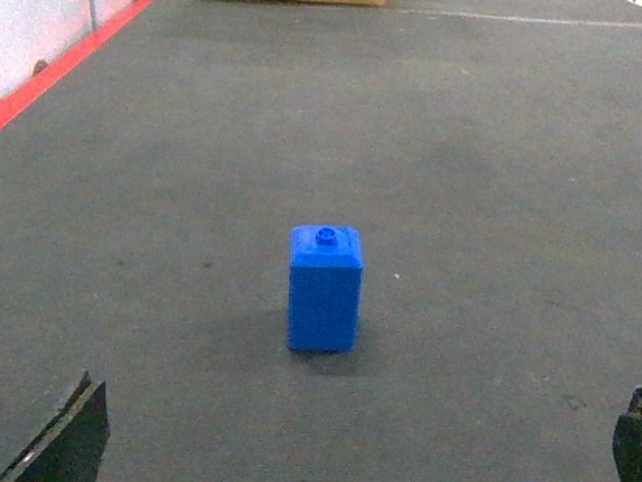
Q1. distance camera the spot at pixel column 118, row 103
A1. 82.9 cm.

Q2. distance camera the spot at pixel column 112, row 468
A2. 33.5 cm.

Q3. distance camera the spot at pixel column 423, row 220
A3. 58.4 cm.

Q4. distance camera the spot at pixel column 380, row 39
A4. 120.1 cm.

